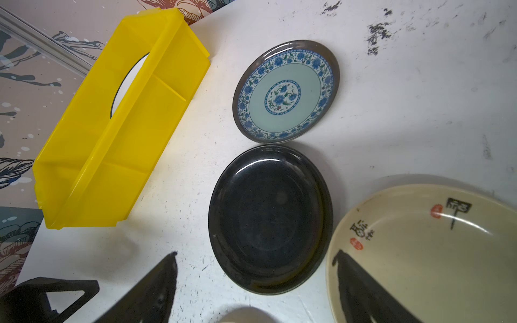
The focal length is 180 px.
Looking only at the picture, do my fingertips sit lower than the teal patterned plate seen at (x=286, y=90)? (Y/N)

Y

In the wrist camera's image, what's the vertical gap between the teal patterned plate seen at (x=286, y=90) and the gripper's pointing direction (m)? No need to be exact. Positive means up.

+0.05

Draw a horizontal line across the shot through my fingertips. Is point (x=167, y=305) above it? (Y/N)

N

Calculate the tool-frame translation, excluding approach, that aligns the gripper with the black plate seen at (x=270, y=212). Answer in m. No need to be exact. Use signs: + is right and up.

+0.01, -0.06

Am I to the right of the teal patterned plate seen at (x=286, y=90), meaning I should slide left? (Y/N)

N

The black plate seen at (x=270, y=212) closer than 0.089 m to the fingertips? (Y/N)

N

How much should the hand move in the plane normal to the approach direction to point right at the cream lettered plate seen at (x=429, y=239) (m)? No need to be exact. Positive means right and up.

+0.14, -0.04

